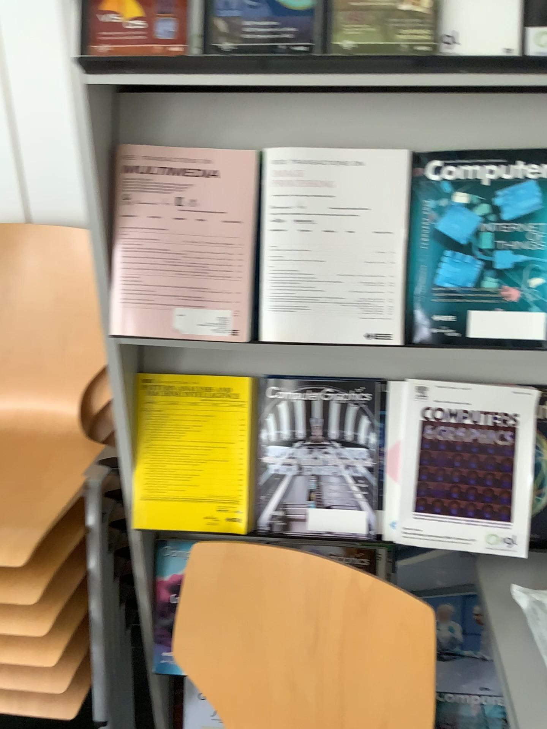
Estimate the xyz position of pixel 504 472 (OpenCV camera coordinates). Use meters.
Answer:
(0.39, 0.19, 1.01)

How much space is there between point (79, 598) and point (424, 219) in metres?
0.89

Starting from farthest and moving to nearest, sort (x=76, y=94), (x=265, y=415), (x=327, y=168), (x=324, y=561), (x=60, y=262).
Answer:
(x=60, y=262)
(x=76, y=94)
(x=265, y=415)
(x=324, y=561)
(x=327, y=168)

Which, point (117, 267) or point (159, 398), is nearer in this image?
point (117, 267)

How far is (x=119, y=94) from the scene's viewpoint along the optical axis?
893 millimetres

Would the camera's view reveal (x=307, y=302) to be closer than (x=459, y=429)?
Yes

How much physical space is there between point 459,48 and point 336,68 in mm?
147

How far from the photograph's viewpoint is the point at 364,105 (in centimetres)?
90

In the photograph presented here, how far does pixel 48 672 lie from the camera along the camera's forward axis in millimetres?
1112

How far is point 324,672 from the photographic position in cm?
98

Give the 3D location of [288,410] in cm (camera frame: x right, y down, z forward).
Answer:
(3, 9, 104)

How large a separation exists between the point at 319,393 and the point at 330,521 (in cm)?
22

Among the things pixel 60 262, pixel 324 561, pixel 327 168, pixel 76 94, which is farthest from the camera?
pixel 60 262

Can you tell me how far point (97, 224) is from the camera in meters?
0.88

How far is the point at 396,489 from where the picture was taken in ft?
3.36

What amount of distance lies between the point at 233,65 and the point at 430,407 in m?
0.60

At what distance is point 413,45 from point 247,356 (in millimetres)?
543

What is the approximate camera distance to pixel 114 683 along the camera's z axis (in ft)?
4.62

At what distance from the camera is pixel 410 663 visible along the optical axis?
2.97 feet

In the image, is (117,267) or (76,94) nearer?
(117,267)

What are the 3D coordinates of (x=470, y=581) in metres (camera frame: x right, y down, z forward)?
(0.38, 0.43, 1.17)

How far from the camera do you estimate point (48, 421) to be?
1.31m

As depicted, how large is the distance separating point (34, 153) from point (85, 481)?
26.8 inches
